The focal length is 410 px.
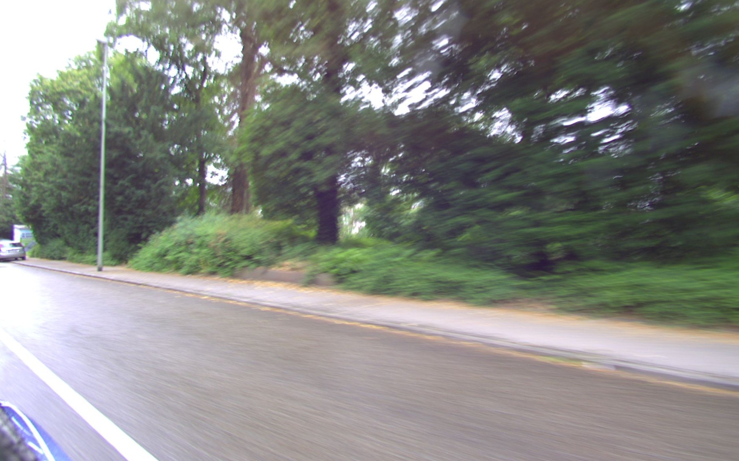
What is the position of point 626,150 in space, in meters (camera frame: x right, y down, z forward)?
(4.13, -1.25, 6.68)

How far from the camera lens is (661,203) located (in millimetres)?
6841

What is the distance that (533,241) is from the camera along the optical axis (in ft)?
24.8

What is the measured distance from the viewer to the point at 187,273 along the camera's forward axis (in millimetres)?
16012

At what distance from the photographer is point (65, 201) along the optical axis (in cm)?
2361

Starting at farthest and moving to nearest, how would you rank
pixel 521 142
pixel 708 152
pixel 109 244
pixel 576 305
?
pixel 109 244 → pixel 521 142 → pixel 576 305 → pixel 708 152

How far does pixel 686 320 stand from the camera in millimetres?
6129

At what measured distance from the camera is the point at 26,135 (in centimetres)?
4114

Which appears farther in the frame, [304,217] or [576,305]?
[304,217]

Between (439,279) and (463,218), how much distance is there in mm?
1347

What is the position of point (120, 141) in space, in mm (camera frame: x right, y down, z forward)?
(-11494, -4013, 18967)

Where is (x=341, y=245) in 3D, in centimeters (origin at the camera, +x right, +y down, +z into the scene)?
(-82, 44, 1221)

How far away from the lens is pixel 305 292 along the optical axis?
1075cm

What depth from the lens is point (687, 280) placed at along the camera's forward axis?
6211 mm

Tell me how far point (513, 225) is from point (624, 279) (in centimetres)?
197

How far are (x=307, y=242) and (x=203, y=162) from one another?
16898 millimetres

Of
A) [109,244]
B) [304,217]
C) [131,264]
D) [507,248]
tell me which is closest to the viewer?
[507,248]

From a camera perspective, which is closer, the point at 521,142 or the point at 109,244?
the point at 521,142

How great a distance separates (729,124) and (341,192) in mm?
9610

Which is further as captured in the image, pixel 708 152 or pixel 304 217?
pixel 304 217

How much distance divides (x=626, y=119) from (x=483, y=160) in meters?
2.53

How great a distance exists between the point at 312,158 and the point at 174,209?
459 inches

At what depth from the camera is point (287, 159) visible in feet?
38.5
